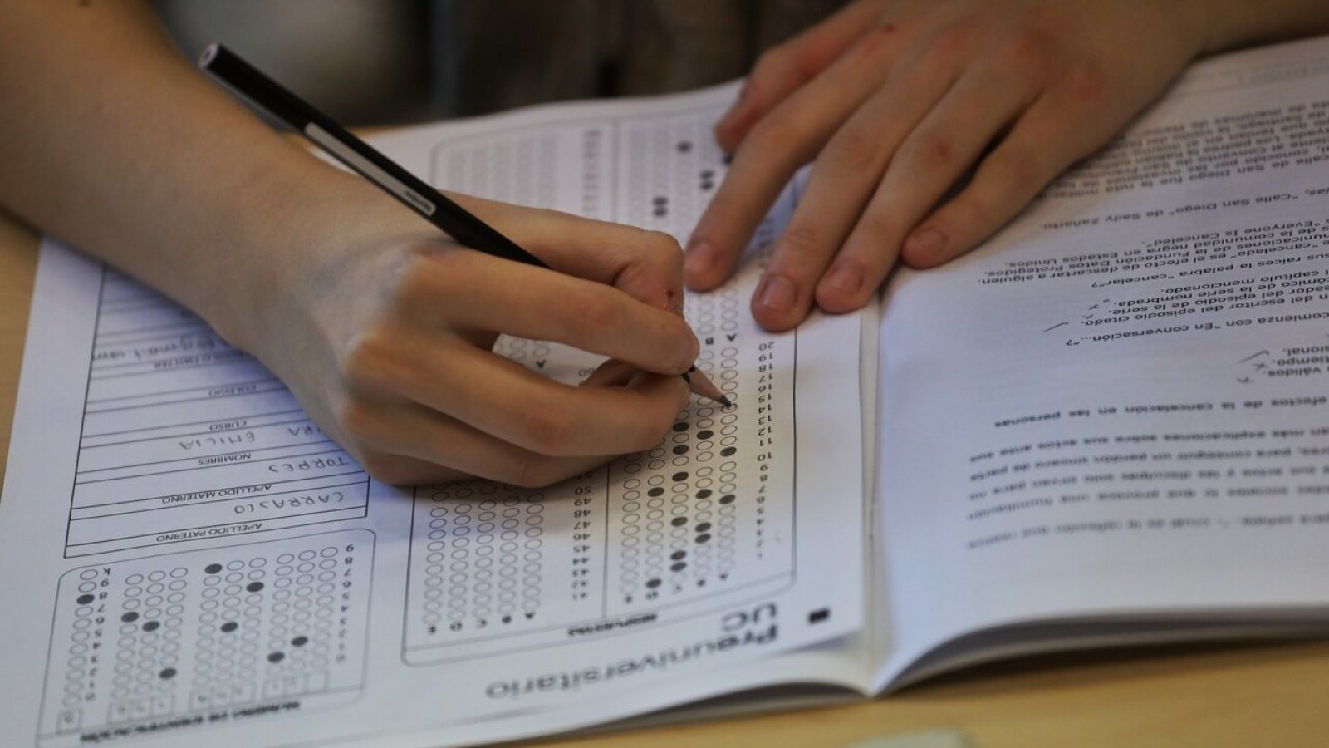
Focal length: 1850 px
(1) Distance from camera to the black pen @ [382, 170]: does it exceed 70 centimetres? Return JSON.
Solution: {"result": false}
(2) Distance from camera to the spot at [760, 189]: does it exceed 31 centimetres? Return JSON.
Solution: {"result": true}
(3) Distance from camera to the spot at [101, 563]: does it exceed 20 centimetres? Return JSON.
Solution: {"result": true}
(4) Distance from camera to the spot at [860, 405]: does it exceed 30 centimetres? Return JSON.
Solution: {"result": true}
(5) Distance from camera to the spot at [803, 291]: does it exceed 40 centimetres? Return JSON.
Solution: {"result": true}
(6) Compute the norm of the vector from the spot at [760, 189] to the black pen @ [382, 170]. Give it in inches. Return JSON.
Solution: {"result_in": 6.4}
